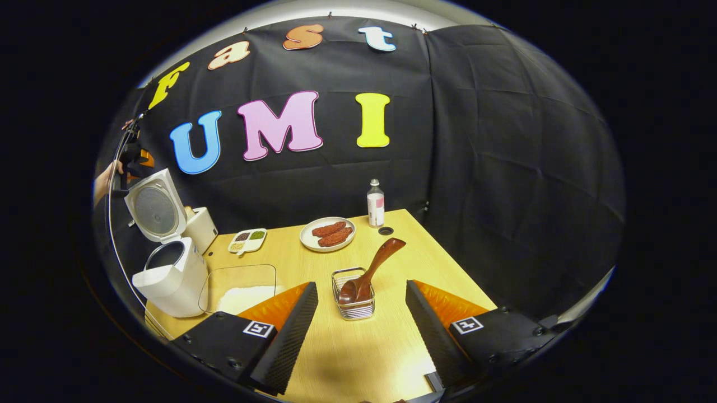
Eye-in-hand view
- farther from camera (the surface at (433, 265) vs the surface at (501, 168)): the surface at (501, 168)
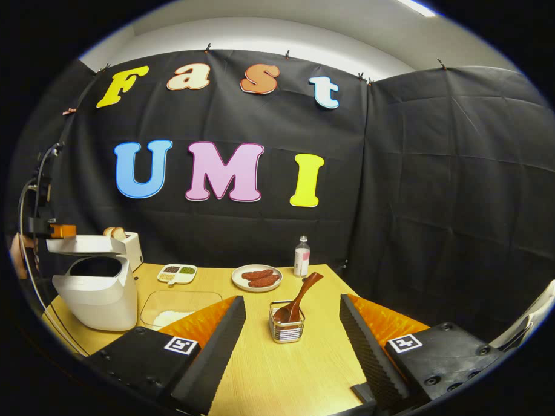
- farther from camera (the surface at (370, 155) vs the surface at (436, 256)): the surface at (370, 155)
